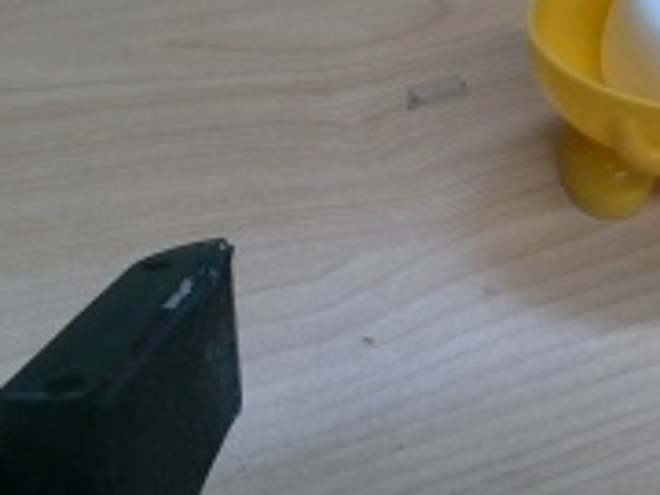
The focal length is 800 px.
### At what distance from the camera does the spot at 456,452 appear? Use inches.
7.9

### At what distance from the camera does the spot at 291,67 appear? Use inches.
10.5

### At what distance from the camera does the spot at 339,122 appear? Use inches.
10.0

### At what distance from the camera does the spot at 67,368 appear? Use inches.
2.9

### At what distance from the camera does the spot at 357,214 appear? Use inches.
9.3

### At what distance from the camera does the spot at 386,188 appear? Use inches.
9.5

